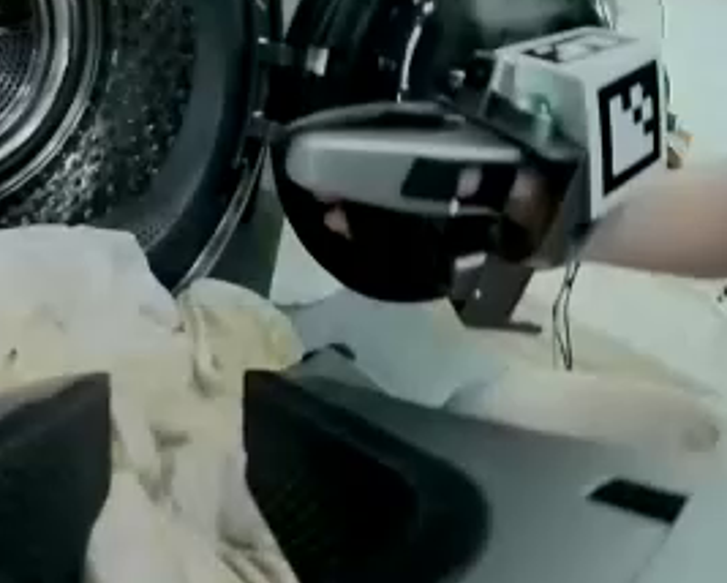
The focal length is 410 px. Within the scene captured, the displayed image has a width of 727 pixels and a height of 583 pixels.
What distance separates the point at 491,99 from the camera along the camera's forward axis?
215 mm

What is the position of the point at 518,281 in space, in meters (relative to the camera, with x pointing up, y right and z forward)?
(0.003, 0.083, 0.239)

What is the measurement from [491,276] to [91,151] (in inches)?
23.58

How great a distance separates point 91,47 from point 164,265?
0.46 metres

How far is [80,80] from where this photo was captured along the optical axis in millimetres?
499

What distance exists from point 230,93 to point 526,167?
0.793ft

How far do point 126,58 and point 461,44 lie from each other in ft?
1.61

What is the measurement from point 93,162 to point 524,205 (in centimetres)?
58.9

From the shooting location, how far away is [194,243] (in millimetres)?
368

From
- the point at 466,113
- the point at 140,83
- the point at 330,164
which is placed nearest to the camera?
the point at 330,164

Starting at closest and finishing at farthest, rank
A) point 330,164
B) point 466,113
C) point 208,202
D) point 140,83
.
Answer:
point 330,164 → point 466,113 → point 208,202 → point 140,83

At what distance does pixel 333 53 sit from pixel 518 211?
0.651 ft

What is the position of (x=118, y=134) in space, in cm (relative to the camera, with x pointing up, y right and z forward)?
(23.3, -36.2, 51.8)

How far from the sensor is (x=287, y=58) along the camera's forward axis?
0.30m

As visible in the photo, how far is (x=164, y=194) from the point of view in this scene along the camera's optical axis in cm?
35.1

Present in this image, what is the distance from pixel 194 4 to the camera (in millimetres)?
262

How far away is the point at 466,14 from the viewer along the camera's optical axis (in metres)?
0.32

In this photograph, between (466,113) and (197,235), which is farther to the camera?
(197,235)

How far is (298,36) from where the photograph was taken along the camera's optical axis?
296mm

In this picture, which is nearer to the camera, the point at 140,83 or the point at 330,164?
the point at 330,164

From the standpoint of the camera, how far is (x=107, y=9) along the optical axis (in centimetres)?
45.7

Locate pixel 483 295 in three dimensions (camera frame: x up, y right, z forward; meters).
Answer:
(-0.003, 0.065, 0.244)
